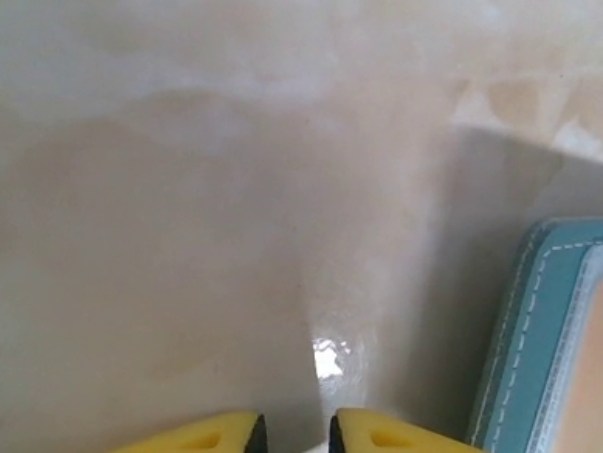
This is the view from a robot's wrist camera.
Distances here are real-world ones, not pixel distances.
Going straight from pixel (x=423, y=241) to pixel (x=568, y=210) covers 3.0 cm.
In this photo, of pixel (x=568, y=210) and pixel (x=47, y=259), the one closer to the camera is pixel (x=47, y=259).
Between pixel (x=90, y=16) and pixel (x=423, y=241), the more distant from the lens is pixel (x=423, y=241).
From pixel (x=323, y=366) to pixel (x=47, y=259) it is 4.4 cm.
